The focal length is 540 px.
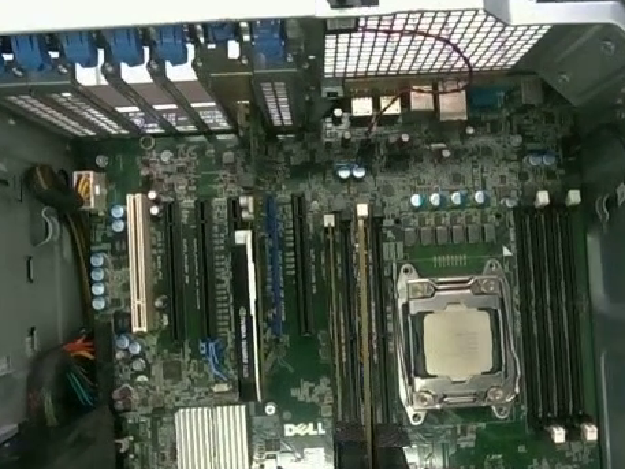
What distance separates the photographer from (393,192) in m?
0.351

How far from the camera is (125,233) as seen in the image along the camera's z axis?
350mm

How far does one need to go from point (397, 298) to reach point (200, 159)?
15.7 cm

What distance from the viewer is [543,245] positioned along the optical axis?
34.8cm

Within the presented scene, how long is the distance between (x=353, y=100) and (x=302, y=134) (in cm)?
4.0

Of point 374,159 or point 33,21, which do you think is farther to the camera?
point 374,159

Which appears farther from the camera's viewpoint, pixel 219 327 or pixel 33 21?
pixel 219 327

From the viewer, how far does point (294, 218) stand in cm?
34.4

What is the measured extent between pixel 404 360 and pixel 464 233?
91mm

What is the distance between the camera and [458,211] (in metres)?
0.352

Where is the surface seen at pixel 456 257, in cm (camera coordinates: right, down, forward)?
(9.4, 1.5, 35.0)

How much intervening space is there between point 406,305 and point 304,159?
0.116 meters

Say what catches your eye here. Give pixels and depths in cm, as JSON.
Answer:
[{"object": "CPU socket", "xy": [458, 345], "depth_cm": 34.1}]

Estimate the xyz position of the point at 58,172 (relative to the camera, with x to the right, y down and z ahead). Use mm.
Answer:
(-153, -37, 332)

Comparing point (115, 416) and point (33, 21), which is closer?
point (33, 21)

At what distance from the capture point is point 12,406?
27.1cm

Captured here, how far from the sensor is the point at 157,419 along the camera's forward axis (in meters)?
0.349

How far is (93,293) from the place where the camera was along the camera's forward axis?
0.348 m
